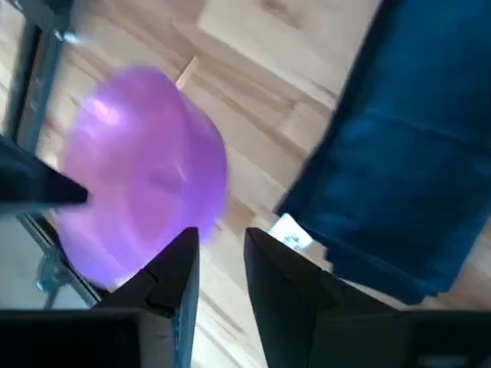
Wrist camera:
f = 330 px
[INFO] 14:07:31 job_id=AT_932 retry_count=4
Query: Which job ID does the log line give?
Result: The log line gives the job ID as AT_932.
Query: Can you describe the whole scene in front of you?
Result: You are looking at a pale wooden surface with a purple, round, bowl-like object on the left and a dark blue folded cloth on the right. Your black gripper fingers reach in from the bottom, and other dark parts are visible along the left edge. Much of the image is blurred.
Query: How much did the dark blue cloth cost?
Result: Can't tell from the photo.
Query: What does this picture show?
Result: It shows a blurry purple bowl and a dark blue cloth on a light wooden surface, with black gripper fingers at the bottom edge.
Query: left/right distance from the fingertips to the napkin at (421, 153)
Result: 6.6 inches right
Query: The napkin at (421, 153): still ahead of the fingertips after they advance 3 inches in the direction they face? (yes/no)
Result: Yes
